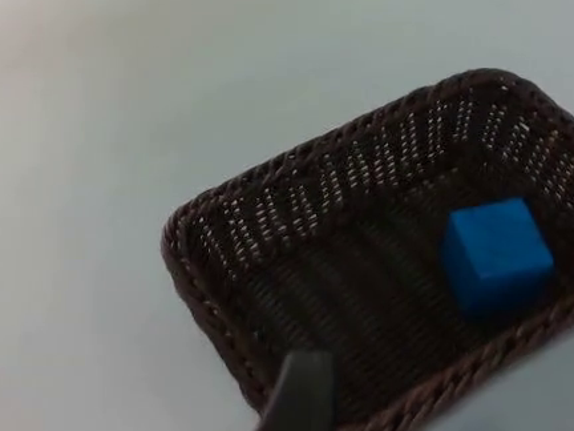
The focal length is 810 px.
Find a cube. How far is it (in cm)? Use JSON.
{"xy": [496, 253], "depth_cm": 48.9}
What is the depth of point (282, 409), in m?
0.10
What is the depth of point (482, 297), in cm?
49.6
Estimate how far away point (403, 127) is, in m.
0.56
